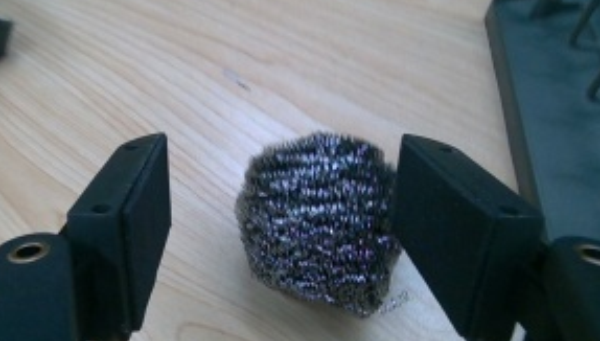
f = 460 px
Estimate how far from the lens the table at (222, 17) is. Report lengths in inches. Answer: Approximately 10.3 inches.
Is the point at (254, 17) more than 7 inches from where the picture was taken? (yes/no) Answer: yes
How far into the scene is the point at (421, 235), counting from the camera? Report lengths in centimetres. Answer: I'd estimate 9.9 centimetres.
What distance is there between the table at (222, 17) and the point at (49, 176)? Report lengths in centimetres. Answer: I get 13.3 centimetres.
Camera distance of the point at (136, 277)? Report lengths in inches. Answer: Estimated at 3.0 inches.
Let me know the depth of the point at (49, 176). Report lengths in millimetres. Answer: The camera is 201 millimetres from the point at (49, 176).
